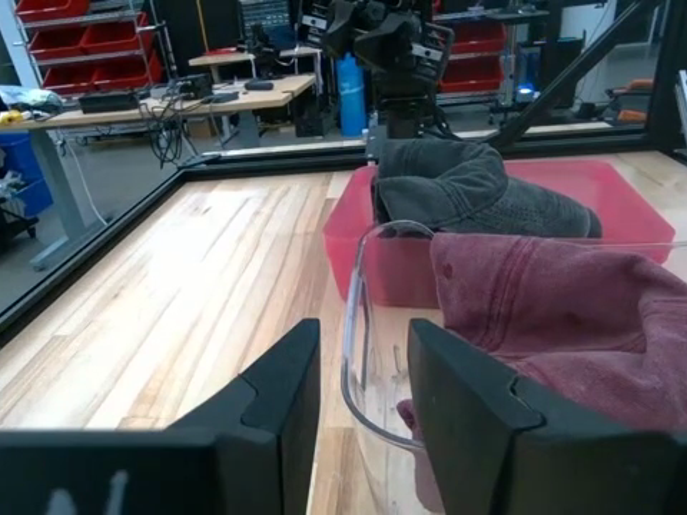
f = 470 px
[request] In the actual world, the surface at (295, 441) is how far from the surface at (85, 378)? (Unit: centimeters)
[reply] 34.0 cm.
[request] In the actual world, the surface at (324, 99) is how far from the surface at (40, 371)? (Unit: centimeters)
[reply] 311.1 cm.
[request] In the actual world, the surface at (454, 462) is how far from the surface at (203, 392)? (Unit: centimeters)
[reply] 28.0 cm.
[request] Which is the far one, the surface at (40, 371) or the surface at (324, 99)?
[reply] The surface at (324, 99).
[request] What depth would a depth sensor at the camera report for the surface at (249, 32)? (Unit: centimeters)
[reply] 336.9 cm.
